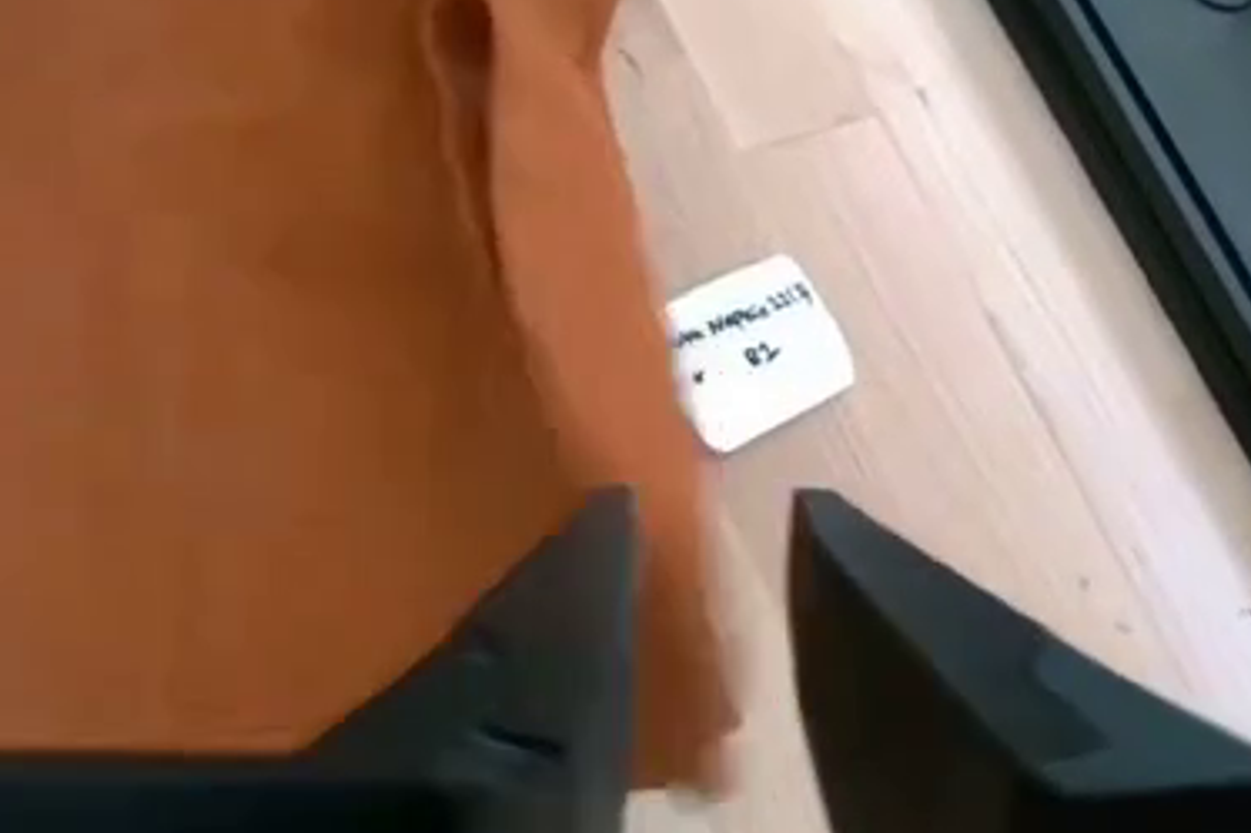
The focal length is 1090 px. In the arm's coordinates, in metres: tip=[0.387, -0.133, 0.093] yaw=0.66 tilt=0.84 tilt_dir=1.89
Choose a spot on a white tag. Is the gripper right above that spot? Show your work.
White tag: pixel (757, 336)
Where the gripper would land: (479, 656)
Gap right in the picture: about 0.061 m
Gap up in the picture: about 0.073 m
Picture right, in the arm's axes = (cos(yaw), sin(yaw)) = (cos(0.66), sin(0.66)) = (0.790, 0.613)
Picture up, in the arm's axes = (-sin(yaw), cos(yaw)) = (-0.613, 0.790)
Move = gap right * picture right + gap up * picture up = 0.061 * (0.790, 0.613) + 0.073 * (-0.613, 0.790) = (0.003, 0.095) m
Target = tip + move = (0.387, -0.133) + (0.003, 0.095) = (0.390, -0.038) m
Distance to move = sqrt(0.003^2 + 0.095^2) = 0.095 m
Lined up (within 0.02 m)? 0.095 >= 0.02, so no
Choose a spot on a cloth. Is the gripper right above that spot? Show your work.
Cloth: pixel (102, 336)
Where the gripper would land: (479, 656)
Gap right in the picture: about -0.072 m
Gap up in the picture: about 0.049 m
Picture right, in the arm's axes = (cos(yaw), sin(yaw)) = (cos(0.66), sin(0.66)) = (0.790, 0.613)
Picture up, in the arm's axes = (-sin(yaw), cos(yaw)) = (-0.613, 0.790)
Move = gap right * picture right + gap up * picture up = -0.072 * (0.790, 0.613) + 0.049 * (-0.613, 0.790) = (-0.087, -0.005) m
Target = tip + move = (0.387, -0.133) + (-0.087, -0.005) = (0.300, -0.138) m
Distance to move = sqrt((-0.087)^2 + (-0.005)^2) = 0.087 m
Lined up (within 0.02 m)? 0.087 >= 0.02, so no
